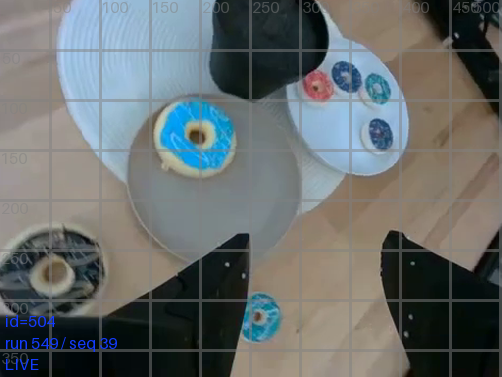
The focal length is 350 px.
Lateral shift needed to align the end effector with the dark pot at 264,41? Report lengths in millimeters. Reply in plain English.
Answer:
That's 19 mm to the left.
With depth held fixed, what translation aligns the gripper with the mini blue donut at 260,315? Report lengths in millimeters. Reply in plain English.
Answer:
Translate 23 mm to the left and 185 mm down.
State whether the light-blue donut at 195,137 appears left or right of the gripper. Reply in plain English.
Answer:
Hmm, left.
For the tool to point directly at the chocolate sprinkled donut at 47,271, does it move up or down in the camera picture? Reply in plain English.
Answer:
I'd say down.
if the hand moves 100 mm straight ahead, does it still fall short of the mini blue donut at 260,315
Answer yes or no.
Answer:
Yes.
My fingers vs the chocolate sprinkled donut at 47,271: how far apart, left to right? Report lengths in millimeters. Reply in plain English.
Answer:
I'd say 192 mm to the left.
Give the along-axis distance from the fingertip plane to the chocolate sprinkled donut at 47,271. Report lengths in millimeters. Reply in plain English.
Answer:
138 mm in the pointing direction.
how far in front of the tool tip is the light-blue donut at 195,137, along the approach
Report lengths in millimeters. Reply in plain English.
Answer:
Still 258 mm.
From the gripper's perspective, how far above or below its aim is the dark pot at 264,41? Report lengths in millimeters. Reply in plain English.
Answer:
Target offset 76 mm up.
